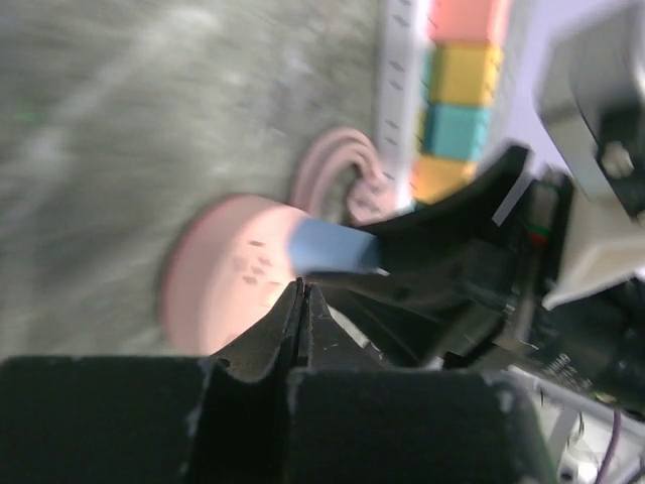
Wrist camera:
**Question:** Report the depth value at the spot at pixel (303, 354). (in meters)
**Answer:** About 0.082m from the camera.

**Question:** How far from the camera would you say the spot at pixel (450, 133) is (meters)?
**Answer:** Maybe 0.299m.

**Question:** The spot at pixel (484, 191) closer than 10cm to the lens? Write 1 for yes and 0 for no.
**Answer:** 0

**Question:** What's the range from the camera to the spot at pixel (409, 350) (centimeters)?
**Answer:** The camera is 18.9cm from the spot at pixel (409, 350).

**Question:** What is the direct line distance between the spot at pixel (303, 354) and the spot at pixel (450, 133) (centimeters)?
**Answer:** Best guess: 26.2cm.

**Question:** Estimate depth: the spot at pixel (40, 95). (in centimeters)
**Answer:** Estimated at 13.1cm.

